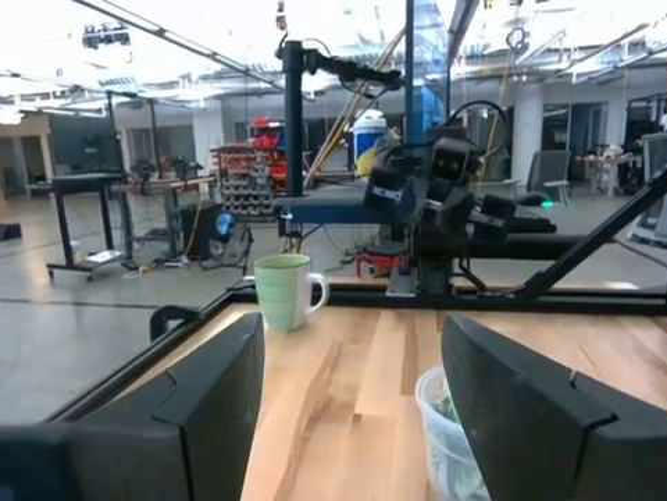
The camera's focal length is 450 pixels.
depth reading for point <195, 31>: 13 feet
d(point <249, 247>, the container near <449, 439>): 11 feet
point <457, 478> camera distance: 1 foot
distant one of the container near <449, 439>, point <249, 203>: point <249, 203>
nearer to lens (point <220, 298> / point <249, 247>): point <220, 298>
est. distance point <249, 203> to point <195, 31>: 6 feet
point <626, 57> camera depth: 13 feet
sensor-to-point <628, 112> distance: 13 feet
